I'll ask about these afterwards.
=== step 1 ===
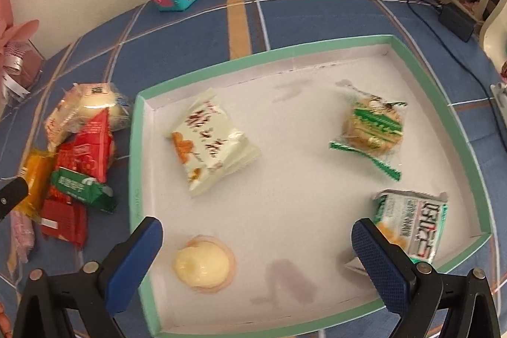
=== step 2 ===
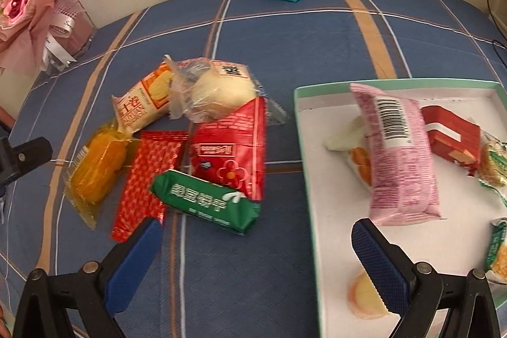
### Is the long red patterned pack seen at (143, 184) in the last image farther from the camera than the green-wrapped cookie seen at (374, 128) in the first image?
yes

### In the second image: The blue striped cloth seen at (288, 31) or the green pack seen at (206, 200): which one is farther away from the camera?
blue striped cloth

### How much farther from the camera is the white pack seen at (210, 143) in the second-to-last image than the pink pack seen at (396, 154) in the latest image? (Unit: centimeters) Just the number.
6.3

